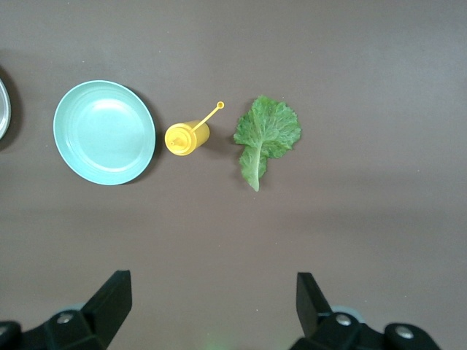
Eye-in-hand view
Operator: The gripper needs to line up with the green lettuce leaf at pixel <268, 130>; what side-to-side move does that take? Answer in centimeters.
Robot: Roughly 7.5 centimeters right for the green lettuce leaf at pixel <268, 130>.
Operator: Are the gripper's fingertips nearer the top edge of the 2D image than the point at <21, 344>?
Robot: Yes.
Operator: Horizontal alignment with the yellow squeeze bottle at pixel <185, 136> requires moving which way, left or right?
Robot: The answer is left.
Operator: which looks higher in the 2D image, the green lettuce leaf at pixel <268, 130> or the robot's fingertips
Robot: The green lettuce leaf at pixel <268, 130> is higher in the 2D image.
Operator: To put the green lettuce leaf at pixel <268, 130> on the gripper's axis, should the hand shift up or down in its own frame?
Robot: In gripper coordinates, pointing straight at the green lettuce leaf at pixel <268, 130> requires the gripper to move up.
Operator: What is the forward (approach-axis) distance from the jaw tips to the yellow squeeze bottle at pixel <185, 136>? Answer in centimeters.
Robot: 24.8 centimeters forward.
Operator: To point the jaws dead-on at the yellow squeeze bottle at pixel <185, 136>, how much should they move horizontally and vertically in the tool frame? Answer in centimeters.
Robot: To center the yellow squeeze bottle at pixel <185, 136> on the tool axis, the gripper moves 5.7 centimeters left and 8.8 centimeters up.
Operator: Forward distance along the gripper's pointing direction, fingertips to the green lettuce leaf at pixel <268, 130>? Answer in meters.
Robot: 0.373 meters forward.
